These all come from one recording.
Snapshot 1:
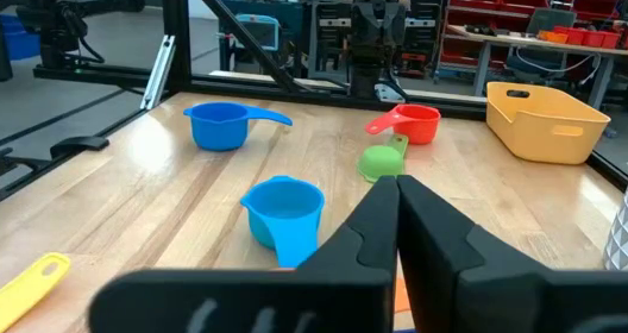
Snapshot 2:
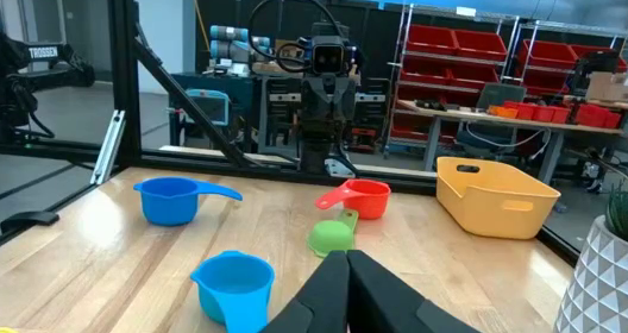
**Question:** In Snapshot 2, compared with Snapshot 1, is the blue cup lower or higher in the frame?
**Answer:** lower

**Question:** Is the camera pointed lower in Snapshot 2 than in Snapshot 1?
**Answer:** no

